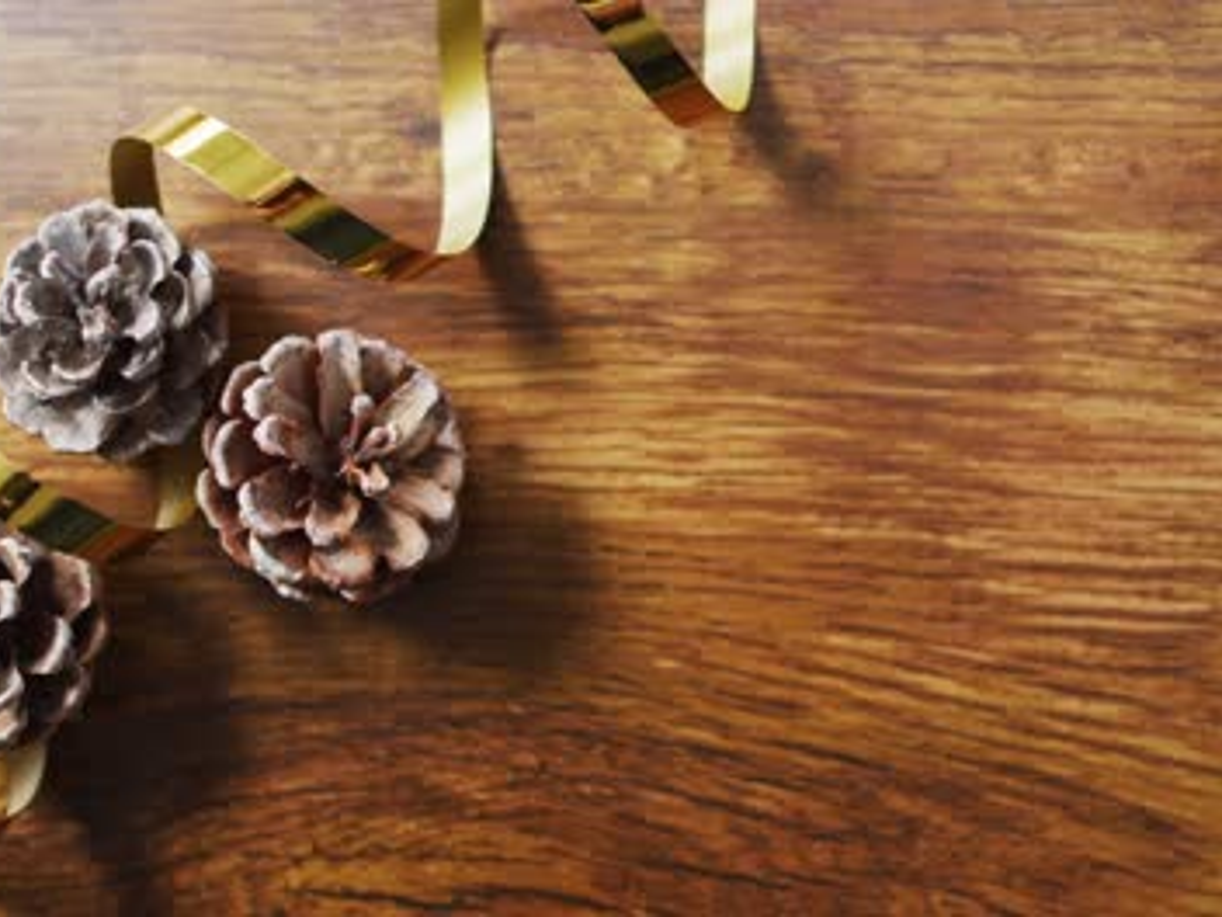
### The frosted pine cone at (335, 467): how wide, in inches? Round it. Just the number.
2

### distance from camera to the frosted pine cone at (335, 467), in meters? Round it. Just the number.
0.53

